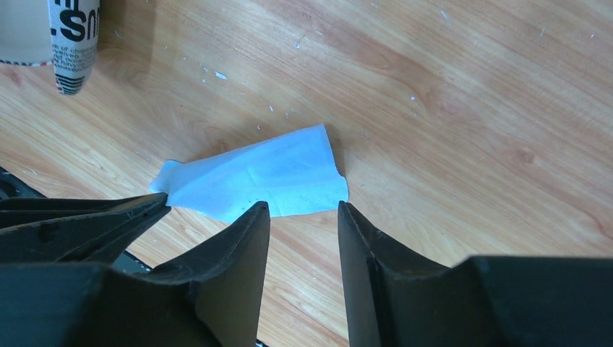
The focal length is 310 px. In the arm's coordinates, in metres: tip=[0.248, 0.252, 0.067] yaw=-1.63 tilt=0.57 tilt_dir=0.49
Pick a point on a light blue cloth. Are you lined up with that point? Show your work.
Light blue cloth: at (280, 171)
Going straight down, the gripper lands at: (320, 170)
Error right in the image ≈ -0.026 m
Error up in the image ≈ -0.003 m
Image right, in the arm's axes = (cos(yaw), sin(yaw)) = (cos(-1.63), sin(-1.63)) = (-0.059, -0.998)
Image up, in the arm's axes = (-sin(yaw), cos(yaw)) = (0.998, -0.059)
Move = error right * image right + error up * image up = -0.026 * (-0.059, -0.998) + (-0.003) * (0.998, -0.059) = (-0.001, 0.026) m
Target = tip + move = (0.248, 0.252) + (-0.001, 0.026) = (0.247, 0.278) m
Distance to move = sqrt((-0.001)^2 + 0.026^2) = 0.026 m
Lined up (within 0.02 m)? 0.026 >= 0.02, so no
